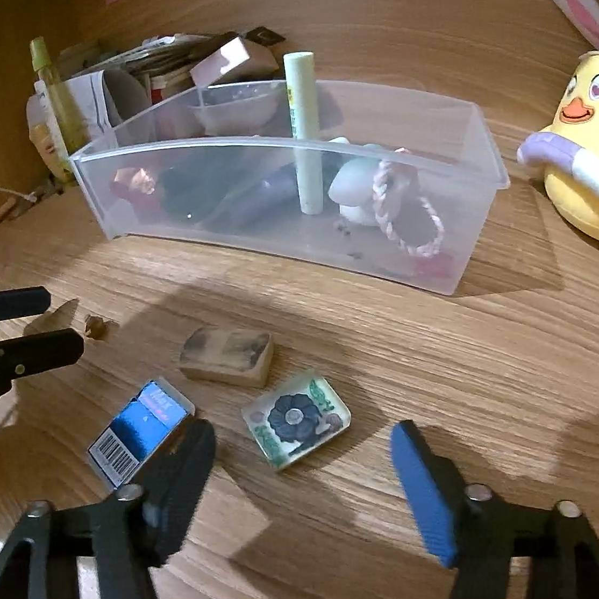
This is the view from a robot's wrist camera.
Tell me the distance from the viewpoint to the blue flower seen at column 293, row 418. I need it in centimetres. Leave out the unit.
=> 12.0
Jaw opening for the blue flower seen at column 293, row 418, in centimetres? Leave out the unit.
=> 1.8
